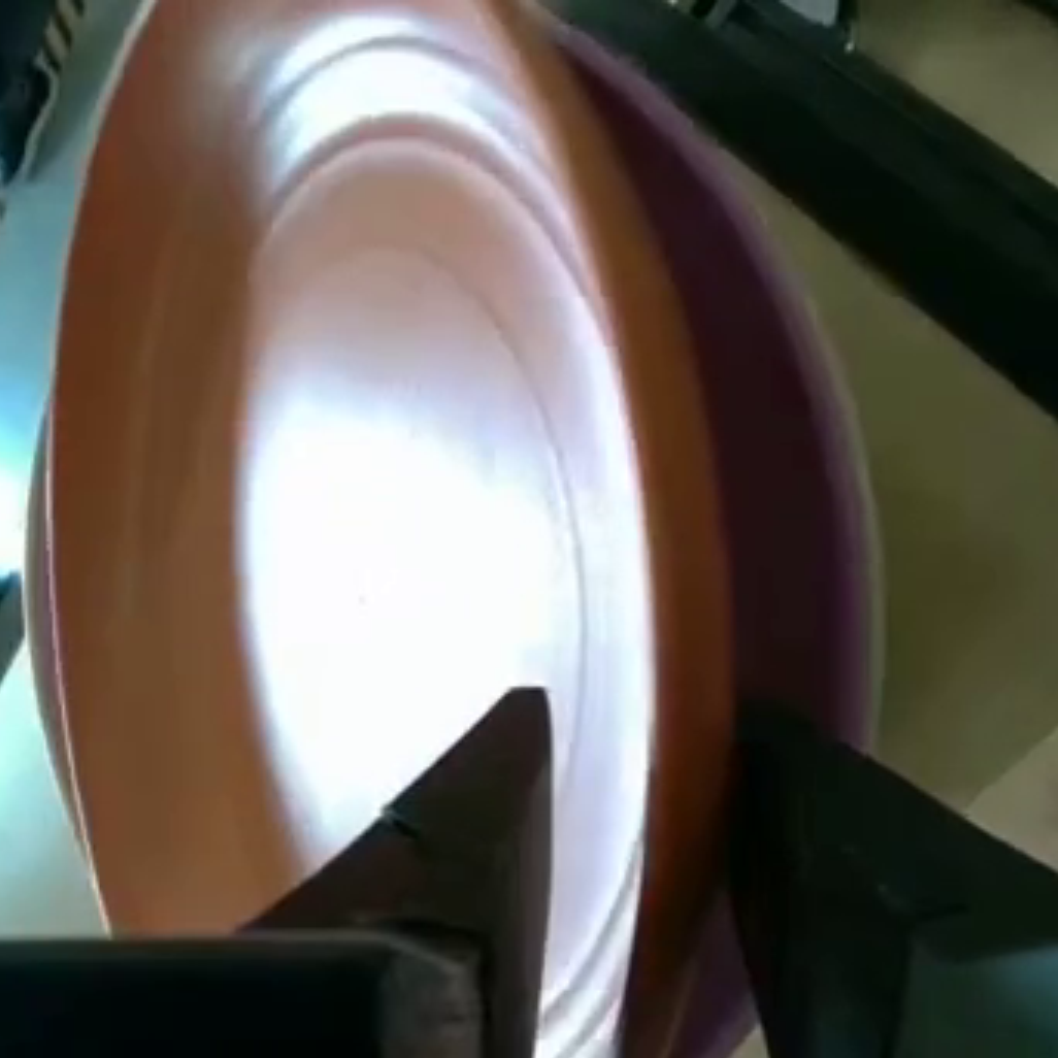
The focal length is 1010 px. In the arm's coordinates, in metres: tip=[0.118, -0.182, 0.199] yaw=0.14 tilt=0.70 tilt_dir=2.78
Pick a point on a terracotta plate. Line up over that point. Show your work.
Terracotta plate: pixel (344, 490)
Going straight down, the gripper lands at: (1030, 601)
Error right in the picture: about -0.085 m
Error up in the picture: about 0.028 m
Picture right, in the arm's axes = (cos(yaw), sin(yaw)) = (cos(0.14), sin(0.14)) = (0.990, 0.140)
Picture up, in the arm's axes = (-sin(yaw), cos(yaw)) = (-0.140, 0.990)
Move = error right * picture right + error up * picture up = -0.085 * (0.990, 0.140) + 0.028 * (-0.140, 0.990) = (-0.088, 0.016) m
Target = tip + move = (0.118, -0.182) + (-0.088, 0.016) = (0.030, -0.166) m
Length of the move = sqrt((-0.088)^2 + 0.016^2) = 0.089 m
Lined up before moving (within 0.02 m)? 0.089 >= 0.02, so no
